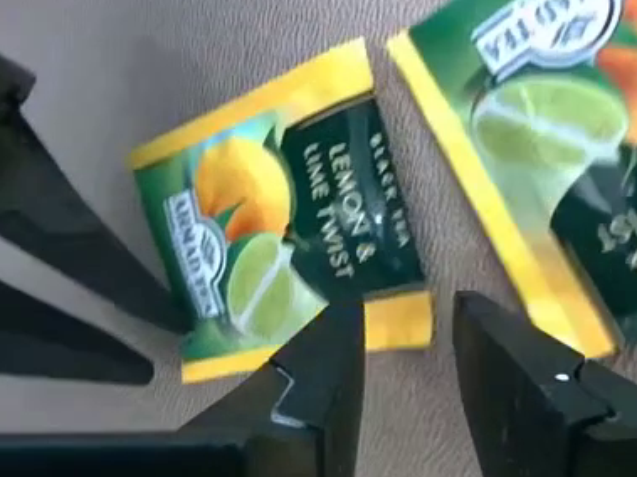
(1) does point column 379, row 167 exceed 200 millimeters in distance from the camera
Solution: No.
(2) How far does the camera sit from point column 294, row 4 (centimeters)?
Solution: 13.5 centimeters.
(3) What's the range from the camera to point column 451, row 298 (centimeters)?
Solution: 11.1 centimeters.
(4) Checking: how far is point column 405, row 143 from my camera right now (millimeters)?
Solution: 118 millimeters.
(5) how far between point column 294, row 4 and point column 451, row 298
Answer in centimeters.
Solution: 8.1 centimeters.
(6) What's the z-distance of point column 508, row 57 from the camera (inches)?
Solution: 4.0 inches.
